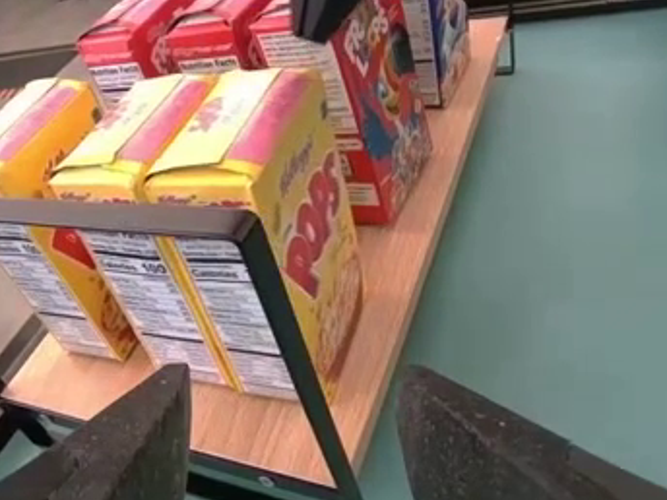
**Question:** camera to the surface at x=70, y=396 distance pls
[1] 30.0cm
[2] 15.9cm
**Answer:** 1

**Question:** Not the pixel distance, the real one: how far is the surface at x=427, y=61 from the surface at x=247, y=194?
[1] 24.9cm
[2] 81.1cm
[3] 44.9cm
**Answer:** 1

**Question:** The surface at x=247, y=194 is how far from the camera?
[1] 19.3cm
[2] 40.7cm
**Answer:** 1

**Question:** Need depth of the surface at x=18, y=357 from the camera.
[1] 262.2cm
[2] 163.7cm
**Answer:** 2

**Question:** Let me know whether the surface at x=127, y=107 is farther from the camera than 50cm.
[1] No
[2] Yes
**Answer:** 1

